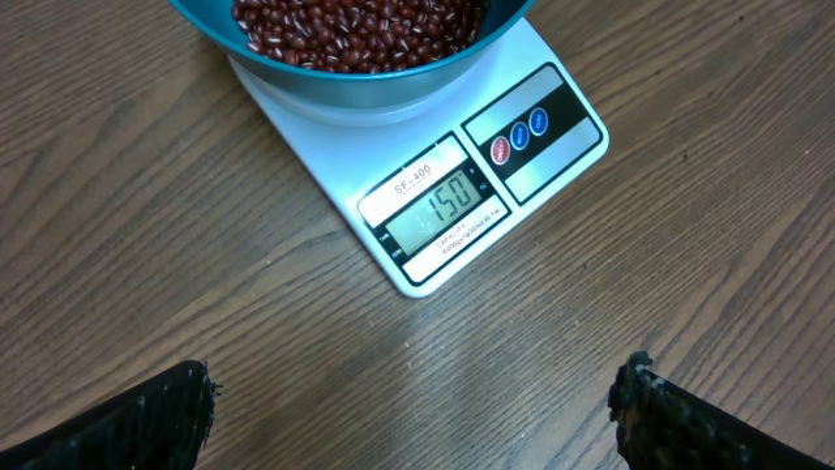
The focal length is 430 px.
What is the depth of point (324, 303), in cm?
23.0
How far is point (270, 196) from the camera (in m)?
0.236
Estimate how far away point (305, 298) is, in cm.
22.9
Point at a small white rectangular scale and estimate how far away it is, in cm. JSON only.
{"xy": [433, 178], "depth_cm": 22.7}
